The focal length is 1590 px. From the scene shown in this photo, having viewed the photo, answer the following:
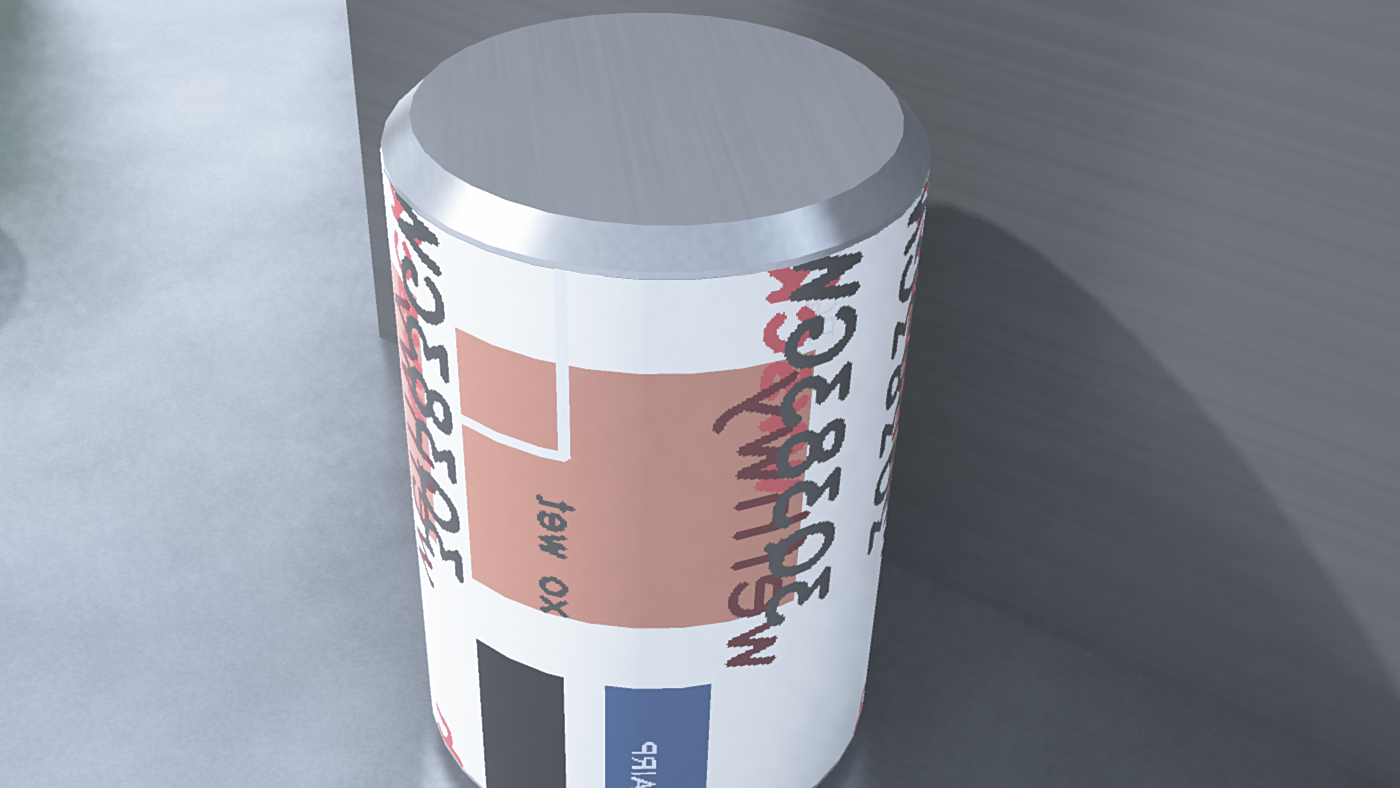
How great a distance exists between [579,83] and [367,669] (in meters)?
0.12

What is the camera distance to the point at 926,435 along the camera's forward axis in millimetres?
286

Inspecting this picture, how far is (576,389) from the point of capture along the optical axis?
0.646 feet

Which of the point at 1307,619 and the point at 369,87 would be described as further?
the point at 369,87

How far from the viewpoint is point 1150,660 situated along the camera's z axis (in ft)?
0.92

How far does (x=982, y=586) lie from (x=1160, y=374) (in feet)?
0.20

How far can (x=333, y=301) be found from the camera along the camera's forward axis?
0.38 m

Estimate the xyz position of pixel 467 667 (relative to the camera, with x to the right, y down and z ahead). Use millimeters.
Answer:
(-35, 41, 239)

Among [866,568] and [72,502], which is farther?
[72,502]

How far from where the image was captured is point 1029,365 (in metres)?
0.27

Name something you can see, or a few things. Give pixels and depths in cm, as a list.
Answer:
- can (651, 393): 19.6 cm

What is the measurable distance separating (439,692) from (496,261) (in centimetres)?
9.1

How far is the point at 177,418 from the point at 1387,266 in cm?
23.7

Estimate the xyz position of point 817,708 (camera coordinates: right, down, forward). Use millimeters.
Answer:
(18, 48, 243)

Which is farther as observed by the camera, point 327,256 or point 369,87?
point 327,256

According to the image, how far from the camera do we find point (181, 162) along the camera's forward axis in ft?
1.42

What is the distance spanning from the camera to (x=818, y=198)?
0.19m

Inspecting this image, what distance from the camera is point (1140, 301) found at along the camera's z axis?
0.25 m
